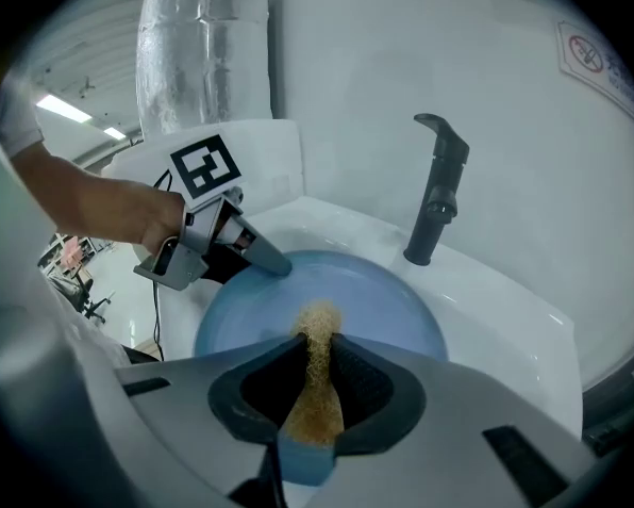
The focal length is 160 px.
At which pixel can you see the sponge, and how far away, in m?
(317, 382), 0.095 m

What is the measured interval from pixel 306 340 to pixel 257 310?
0.102 meters

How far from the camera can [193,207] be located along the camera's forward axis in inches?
4.40

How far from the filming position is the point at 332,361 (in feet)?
0.316

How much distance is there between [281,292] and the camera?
200mm

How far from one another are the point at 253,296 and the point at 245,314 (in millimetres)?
24

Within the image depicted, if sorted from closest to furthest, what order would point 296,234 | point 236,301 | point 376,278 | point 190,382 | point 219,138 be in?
point 190,382
point 219,138
point 236,301
point 376,278
point 296,234

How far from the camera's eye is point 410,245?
228 millimetres

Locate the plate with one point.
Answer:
(385, 300)

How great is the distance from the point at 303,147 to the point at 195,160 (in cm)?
39.6

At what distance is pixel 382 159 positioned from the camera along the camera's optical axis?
0.295 m

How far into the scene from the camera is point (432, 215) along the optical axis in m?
0.121

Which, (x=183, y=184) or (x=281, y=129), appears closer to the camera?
(x=183, y=184)

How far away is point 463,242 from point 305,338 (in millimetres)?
320

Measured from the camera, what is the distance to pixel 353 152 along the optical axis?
333 millimetres

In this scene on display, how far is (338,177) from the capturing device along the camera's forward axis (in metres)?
0.394

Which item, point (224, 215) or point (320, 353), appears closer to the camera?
point (320, 353)

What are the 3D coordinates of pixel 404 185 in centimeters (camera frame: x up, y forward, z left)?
(13.8, 28.6, -17.7)

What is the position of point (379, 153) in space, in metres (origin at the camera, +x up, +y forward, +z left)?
(0.212, 0.295, -0.131)
